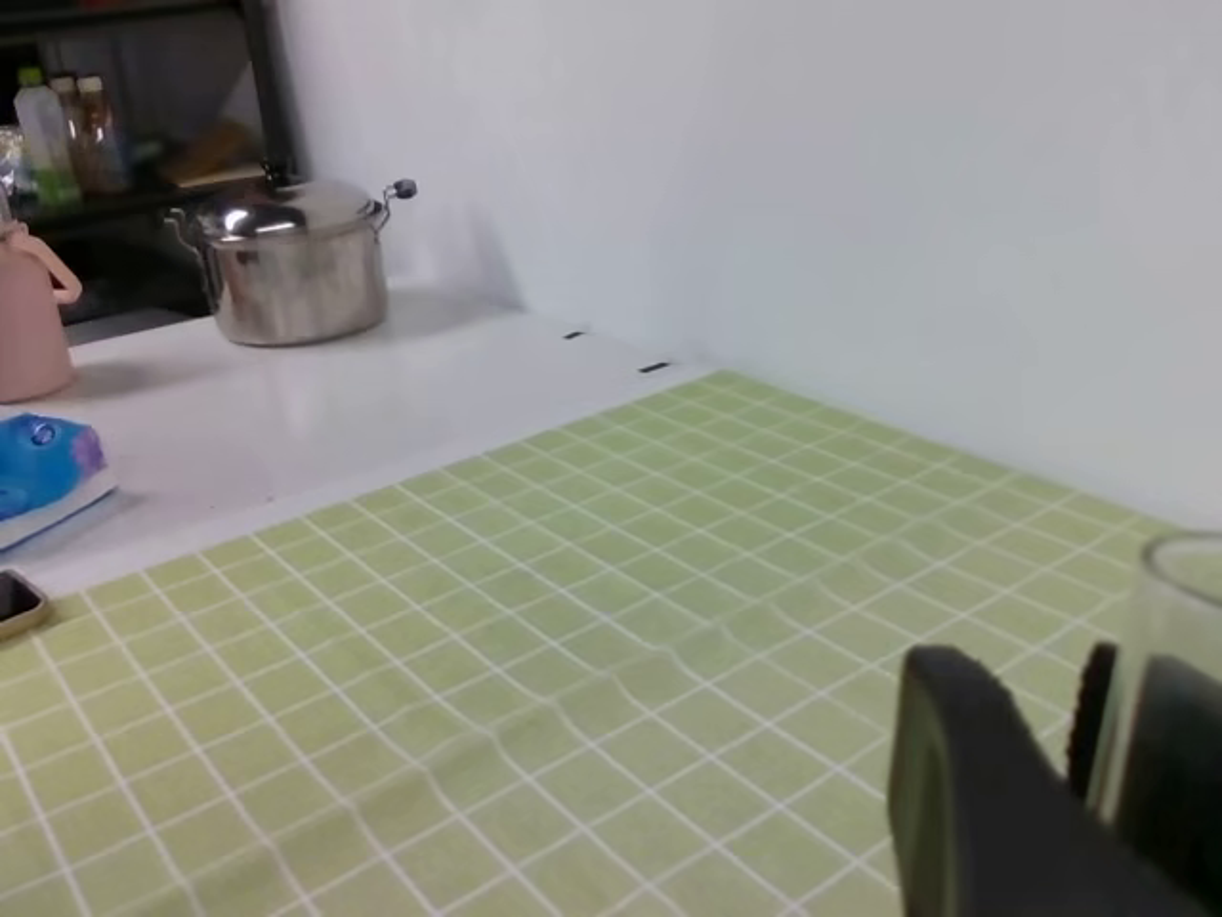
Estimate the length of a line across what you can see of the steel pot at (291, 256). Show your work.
Actual size ≈ 18.2 cm
Opposite edges: (292, 185), (295, 344)
Apparent size = sqrt((295 - 292)^2 + (344 - 185)^2) = 159 px
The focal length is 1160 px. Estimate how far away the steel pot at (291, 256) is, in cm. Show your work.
Depth = focal length * actual size / apparent size = 1160 * 18.2 / 159 = 132.8 cm
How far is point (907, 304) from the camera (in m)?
0.904
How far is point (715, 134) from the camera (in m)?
1.018
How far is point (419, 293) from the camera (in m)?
1.452
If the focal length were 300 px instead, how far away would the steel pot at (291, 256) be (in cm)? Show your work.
Depth = focal length * actual size / apparent size = 300 * 18.2 / 159 = 34.3 cm
